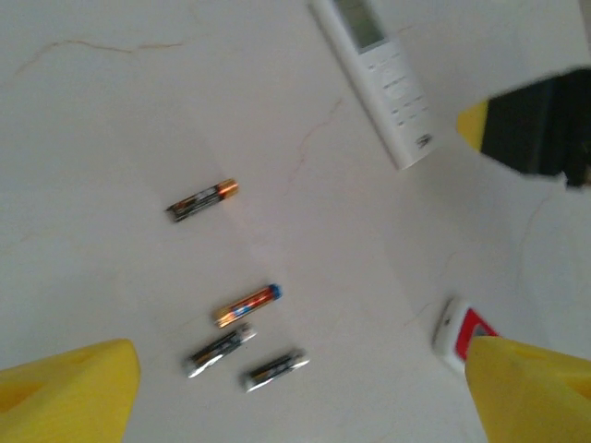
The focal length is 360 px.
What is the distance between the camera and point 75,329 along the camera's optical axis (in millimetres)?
176

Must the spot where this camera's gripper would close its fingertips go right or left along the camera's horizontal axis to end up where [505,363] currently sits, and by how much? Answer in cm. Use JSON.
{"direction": "right", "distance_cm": 4.3}

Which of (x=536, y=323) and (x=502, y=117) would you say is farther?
(x=536, y=323)

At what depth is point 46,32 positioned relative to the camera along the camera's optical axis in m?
0.191

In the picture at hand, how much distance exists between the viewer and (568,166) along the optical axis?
211 mm

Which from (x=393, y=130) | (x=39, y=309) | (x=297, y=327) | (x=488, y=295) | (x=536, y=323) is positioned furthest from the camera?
(x=536, y=323)

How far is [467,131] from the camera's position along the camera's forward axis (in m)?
0.248

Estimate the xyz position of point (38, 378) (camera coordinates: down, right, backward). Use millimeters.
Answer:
(31, -51, -71)

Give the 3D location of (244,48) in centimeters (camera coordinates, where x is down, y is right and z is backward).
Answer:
(-12.0, -3.6, -25.0)

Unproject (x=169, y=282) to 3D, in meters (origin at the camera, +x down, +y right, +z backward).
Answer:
(0.034, -0.070, -0.201)

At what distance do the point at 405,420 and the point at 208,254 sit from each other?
7.52 inches

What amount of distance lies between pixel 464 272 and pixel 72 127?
318 mm

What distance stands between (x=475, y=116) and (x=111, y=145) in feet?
0.736

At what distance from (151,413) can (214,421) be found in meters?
0.035

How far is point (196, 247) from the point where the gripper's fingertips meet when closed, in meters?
0.134

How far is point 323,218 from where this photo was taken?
10.22 inches

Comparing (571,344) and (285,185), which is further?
(571,344)

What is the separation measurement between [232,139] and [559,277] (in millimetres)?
395

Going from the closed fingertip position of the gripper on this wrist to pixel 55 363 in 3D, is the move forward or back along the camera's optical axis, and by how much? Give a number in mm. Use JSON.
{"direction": "back", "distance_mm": 17}

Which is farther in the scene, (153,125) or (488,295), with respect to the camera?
(488,295)

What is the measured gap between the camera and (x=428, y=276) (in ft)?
0.989

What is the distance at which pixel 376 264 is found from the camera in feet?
0.908

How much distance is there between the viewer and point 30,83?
183mm

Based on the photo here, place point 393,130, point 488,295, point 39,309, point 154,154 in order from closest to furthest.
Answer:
1. point 39,309
2. point 154,154
3. point 393,130
4. point 488,295

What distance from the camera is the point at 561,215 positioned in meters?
0.431

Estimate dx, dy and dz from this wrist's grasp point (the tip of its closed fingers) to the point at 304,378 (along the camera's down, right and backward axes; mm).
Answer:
(66, 4, -138)

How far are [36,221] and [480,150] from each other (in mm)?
260
